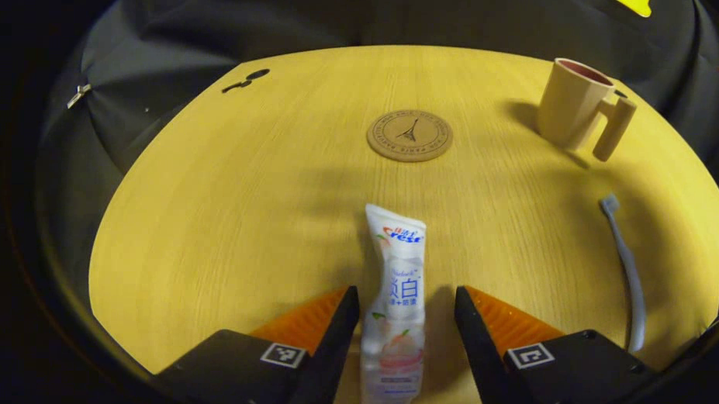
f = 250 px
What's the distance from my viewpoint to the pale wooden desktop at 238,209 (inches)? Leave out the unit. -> 8.4
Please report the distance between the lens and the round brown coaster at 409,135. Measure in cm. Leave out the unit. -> 24.6
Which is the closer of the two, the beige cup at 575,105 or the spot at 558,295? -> spot at 558,295
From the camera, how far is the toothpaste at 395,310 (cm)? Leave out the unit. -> 12.4
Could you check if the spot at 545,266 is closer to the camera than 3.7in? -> nope
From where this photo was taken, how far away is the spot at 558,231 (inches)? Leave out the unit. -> 6.1
